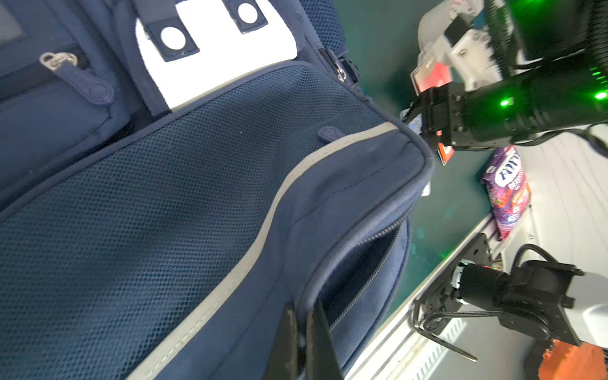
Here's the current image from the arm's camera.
[request] Check: point (540, 373) nearer than 100 cm to camera? Return JSON.
[reply] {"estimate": true}
[request] Compare point (271, 372) with point (243, 202): which one is closer to the camera? Return JSON.
[reply] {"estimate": "point (271, 372)"}
[request] Could you work out the distance between point (152, 265) and point (521, 82)? Measure in cm. Return JSON.
[reply] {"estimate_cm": 31.3}
[request] depth of point (257, 11) relative to point (152, 265), how much more
Measure in cm. Return JSON.
[reply] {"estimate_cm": 4.8}
[request] If I'm looking through this camera, how far away is point (284, 175)? Measure in cm. Return JSON.
[reply] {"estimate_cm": 15.6}
[request] From the camera, how far is point (521, 82)? Measure in cm. Return JSON.
[reply] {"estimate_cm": 21.0}
[request] Say how far point (257, 11) is from point (271, 372). Measure in cm. Return JSON.
[reply] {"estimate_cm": 20.8}
